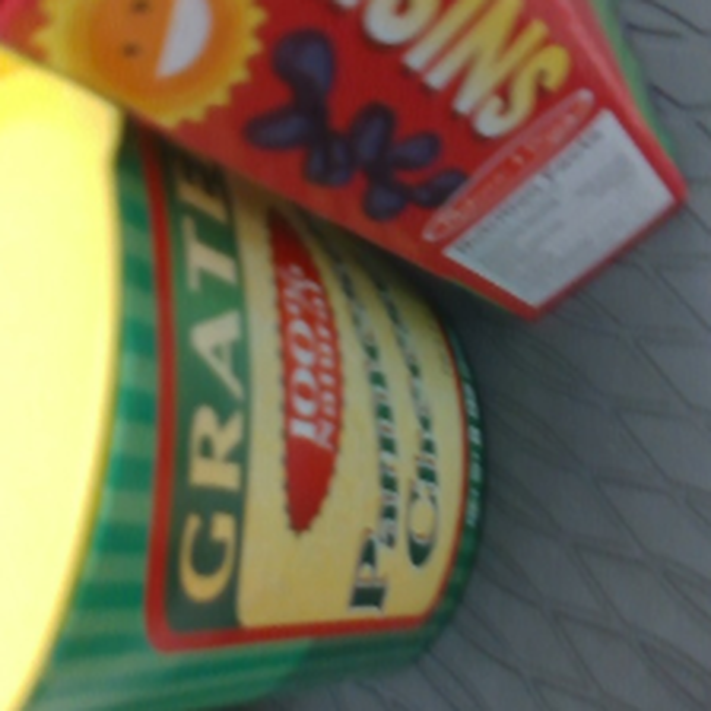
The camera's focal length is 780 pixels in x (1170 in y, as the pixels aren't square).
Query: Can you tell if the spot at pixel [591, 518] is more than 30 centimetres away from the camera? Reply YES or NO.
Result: NO
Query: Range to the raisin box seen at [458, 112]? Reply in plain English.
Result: Its depth is about 10.0 centimetres.
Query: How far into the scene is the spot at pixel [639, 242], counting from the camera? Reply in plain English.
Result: Close to 15.2 centimetres.
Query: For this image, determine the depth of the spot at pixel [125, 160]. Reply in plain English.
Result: Approximately 9.4 centimetres.
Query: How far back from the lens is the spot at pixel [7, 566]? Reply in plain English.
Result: That's 9.2 centimetres.
